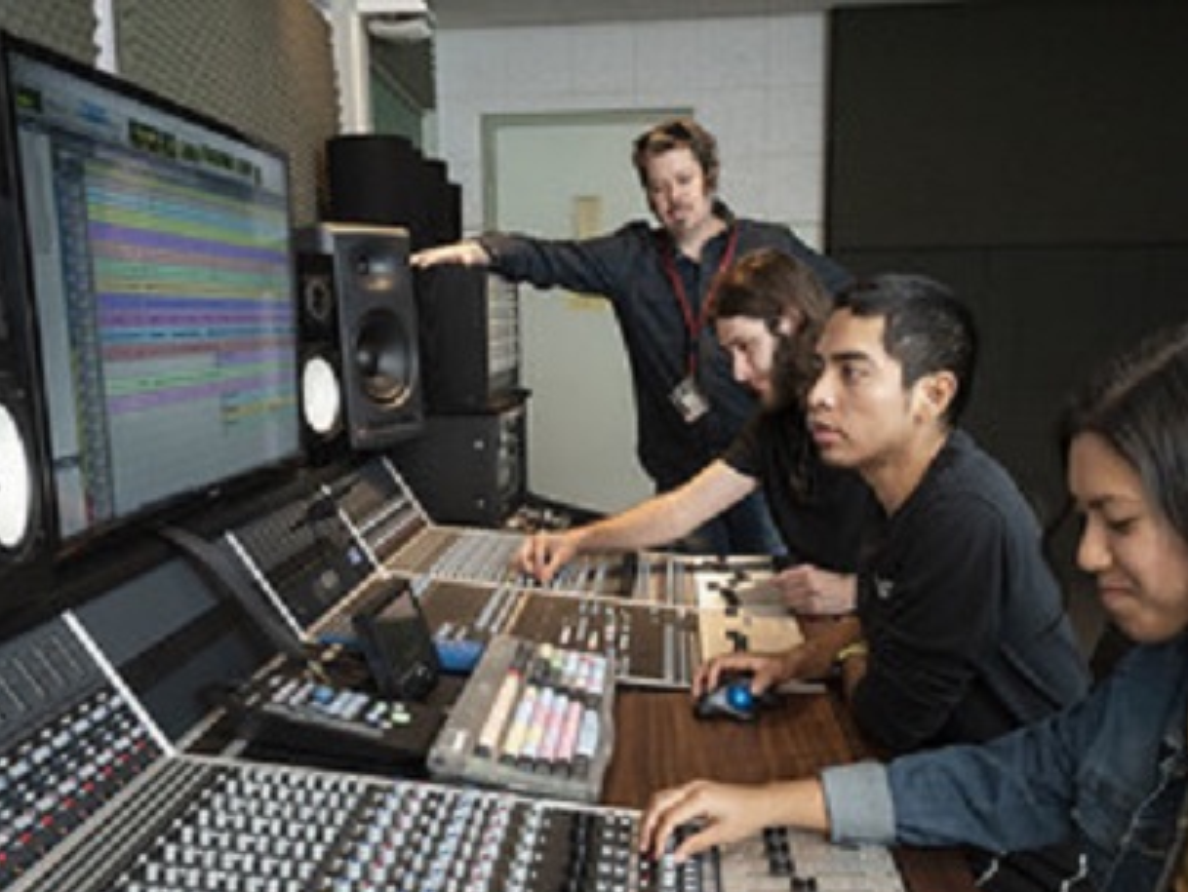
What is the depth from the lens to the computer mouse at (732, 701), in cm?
138.8
